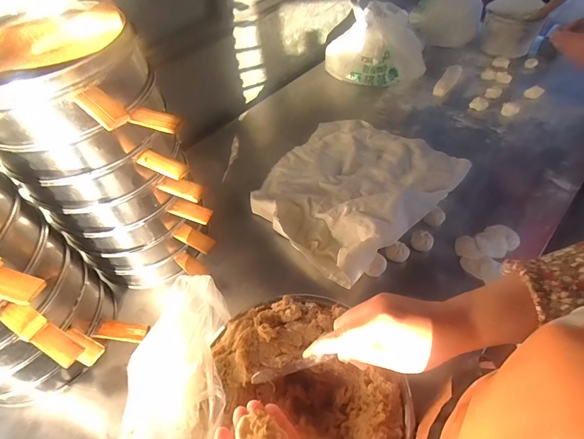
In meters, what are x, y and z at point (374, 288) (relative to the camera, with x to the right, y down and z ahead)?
(0.153, 0.127, 0.657)

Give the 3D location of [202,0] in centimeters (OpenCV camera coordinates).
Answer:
(-20.7, -50.6, 82.3)

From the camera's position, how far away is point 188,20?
0.832 metres

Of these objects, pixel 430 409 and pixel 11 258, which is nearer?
pixel 430 409

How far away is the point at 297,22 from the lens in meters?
1.063

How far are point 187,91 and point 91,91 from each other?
61.4 centimetres

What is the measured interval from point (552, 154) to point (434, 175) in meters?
0.315

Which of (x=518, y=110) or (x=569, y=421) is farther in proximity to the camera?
(x=518, y=110)

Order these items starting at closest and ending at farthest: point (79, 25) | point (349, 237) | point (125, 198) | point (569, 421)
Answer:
point (569, 421) < point (79, 25) < point (125, 198) < point (349, 237)

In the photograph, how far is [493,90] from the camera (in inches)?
38.78

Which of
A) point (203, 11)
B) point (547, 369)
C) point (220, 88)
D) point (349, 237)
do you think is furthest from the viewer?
point (220, 88)

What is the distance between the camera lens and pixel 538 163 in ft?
2.651

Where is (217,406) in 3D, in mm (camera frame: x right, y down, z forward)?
(-84, 212, 404)

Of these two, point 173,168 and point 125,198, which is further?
point 125,198

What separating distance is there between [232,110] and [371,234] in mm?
640

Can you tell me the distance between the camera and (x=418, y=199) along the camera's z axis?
70.6cm

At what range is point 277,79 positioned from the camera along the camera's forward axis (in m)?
1.121

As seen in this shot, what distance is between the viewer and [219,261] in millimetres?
700

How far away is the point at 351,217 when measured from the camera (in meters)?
0.668

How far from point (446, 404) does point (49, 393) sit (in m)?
0.602

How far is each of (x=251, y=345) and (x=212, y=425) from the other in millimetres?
103

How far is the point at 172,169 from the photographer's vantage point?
0.485 metres

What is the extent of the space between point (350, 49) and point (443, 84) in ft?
0.934
